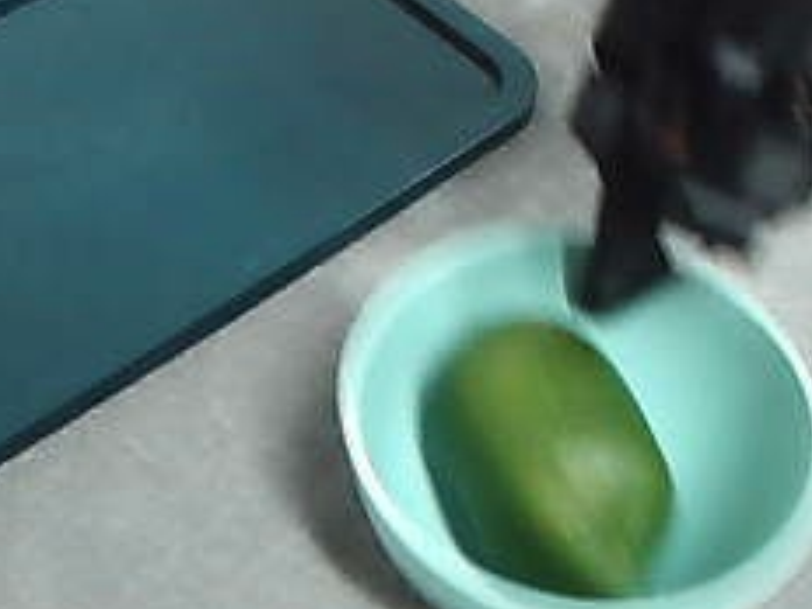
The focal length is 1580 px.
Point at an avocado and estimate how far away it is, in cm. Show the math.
Pixel: (551, 481)
Edges: (477, 334), (609, 597)
Size in pixels = sqrt((609 - 477)**2 + (597 - 334)**2) = 294 px
Actual size ~ 7.9 cm
Depth = focal length * actual size / size in pixels = 1580 * 7.9 / 294 = 42.5 cm
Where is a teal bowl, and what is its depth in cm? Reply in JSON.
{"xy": [715, 376], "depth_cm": 42.6}
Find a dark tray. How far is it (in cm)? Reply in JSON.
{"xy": [1, 204], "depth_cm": 49.4}
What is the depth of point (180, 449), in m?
0.448
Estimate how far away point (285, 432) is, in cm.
45.5
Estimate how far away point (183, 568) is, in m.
0.425
